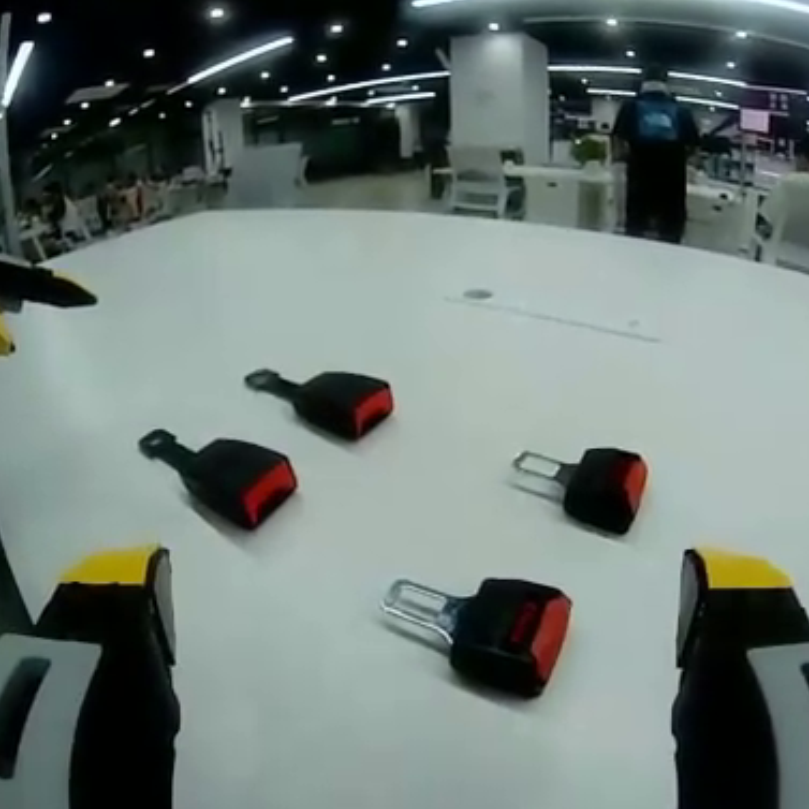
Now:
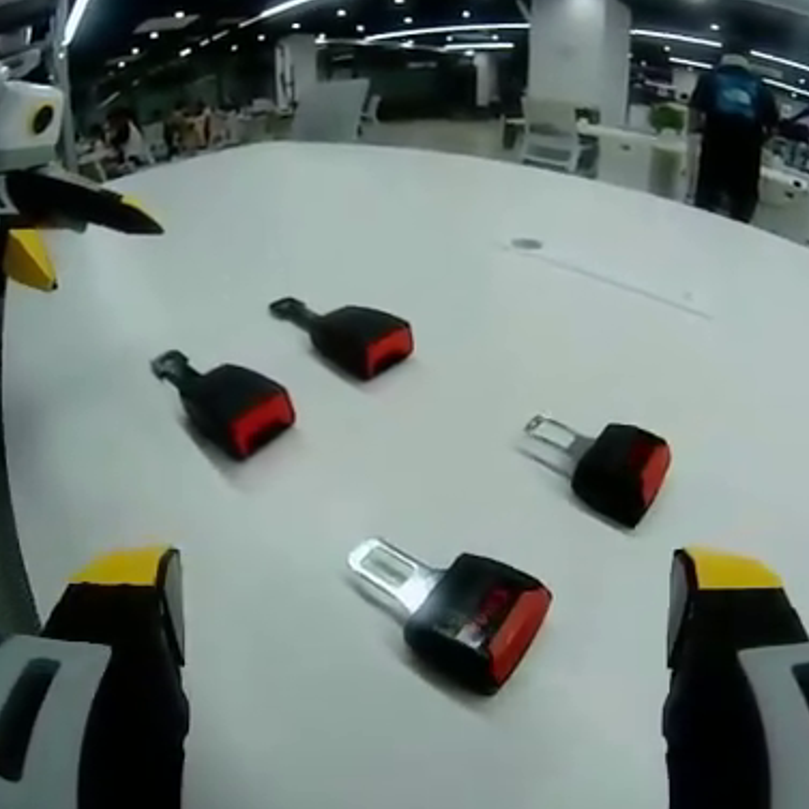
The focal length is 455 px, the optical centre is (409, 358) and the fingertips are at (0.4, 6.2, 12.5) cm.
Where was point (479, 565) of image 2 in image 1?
[504, 586]
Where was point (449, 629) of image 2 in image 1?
[490, 645]
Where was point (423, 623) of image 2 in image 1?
[465, 644]
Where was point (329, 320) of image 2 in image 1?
[309, 388]
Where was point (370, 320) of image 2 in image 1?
[349, 384]
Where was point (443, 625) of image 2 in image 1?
[484, 642]
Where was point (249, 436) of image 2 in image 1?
[259, 506]
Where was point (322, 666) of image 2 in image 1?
[376, 700]
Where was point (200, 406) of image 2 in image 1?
[202, 482]
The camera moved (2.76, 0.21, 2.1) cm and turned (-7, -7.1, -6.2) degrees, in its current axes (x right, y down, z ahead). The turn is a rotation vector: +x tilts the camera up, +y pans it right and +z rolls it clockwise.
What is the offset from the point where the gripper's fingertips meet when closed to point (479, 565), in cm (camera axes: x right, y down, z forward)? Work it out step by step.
In image 1: (504, 586)
Lens distortion: noticeable, but triangulation still works here
With the camera's turn undone = (504, 586) rotated by (7, 7.1, 6.2) degrees = (536, 537)
Parallax in x = 536 − 479 = 57 px
Pixels from centre = 536 − 409 = 127 px
Depth = (focal length × move right − pixels from centre × move ahead) / parallax = (455 × 2.76 − 127 × 2.1) / 57 = (1255.8 − 266.7) / 57 = 989.1 / 57 = 17.4 cm
Right of the camera ≈ 2.9 cm
Down from the camera ≈ 8.6 cm
From the fingertips = (right, down, depth) − fingertips = (2.9, 8.6, 17.4) − (0.4, 6.2, 12.5) = (2.5, 2.4, 4.9) cm
Would closing now pinch that exact spot? no
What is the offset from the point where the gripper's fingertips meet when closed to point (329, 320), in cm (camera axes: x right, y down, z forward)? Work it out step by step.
In image 1: (309, 388)
Lens distortion: small
With the camera's turn undone = (309, 388) rotated by (7, 7.1, 6.2) degrees = (367, 325)
Parallax in x = 367 − 329 = 38 px
Pixels from centre = 367 − 409 = -42 px
Depth = (focal length × move right − pixels from centre × move ahead) / parallax = (455 × 2.76 − (-42) × 2.1) / 38 = (1255.8 − (-88.2)) / 38 = 1344 / 38 = 35.4 cm
Right of the camera ≈ -6.4 cm
Down from the camera ≈ -3.0 cm
From the fingertips = (right, down, depth) − fingertips = (-6.4, -3.0, 35.4) − (0.4, 6.2, 12.5) = (-6.8, -9.2, 22.9) cm
Would closing now pinch that exact spot? no
